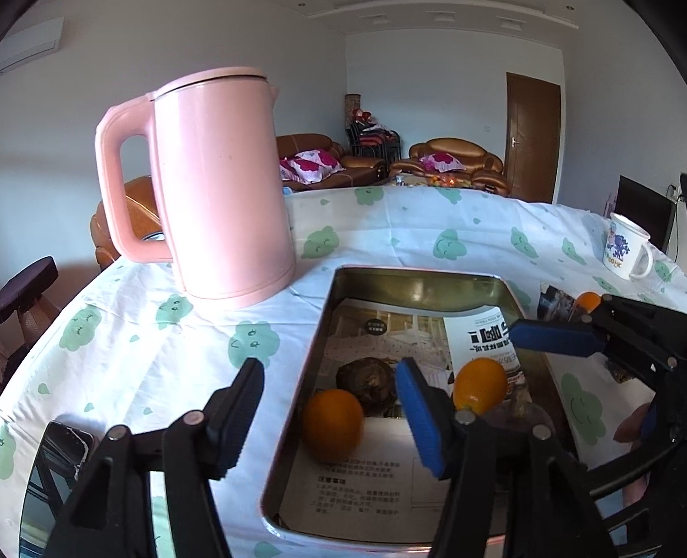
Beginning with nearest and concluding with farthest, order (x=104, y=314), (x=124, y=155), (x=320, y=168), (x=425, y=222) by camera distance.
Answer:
1. (x=104, y=314)
2. (x=425, y=222)
3. (x=124, y=155)
4. (x=320, y=168)

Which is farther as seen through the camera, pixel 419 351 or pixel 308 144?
pixel 308 144

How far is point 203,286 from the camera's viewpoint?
248mm

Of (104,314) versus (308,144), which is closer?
(104,314)

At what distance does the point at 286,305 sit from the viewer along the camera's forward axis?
26.2 centimetres

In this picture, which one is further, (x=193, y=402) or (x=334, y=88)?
(x=334, y=88)

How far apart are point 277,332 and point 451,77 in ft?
14.850

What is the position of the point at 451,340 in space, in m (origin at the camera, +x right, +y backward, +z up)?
(0.089, -0.213, -0.050)

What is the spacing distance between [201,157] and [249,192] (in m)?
0.055

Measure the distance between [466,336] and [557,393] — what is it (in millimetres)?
106

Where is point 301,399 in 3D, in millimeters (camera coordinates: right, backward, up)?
(-21, -129, -61)

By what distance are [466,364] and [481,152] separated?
155.33 inches

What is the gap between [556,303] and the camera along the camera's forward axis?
20.5 centimetres

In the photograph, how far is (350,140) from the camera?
3.969m

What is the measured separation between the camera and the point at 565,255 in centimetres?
36.4

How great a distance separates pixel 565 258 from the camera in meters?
0.354

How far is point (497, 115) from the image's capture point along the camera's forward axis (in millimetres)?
3067

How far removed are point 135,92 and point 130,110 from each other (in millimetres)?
2353

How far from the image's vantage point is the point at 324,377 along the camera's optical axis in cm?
18.4

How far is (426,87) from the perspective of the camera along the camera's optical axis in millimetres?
3337

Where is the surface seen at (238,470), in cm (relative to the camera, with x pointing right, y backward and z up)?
(-6.0, -12.4, -11.1)

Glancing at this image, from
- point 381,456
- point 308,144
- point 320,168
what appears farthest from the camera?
point 308,144

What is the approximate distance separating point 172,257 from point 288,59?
3716 millimetres
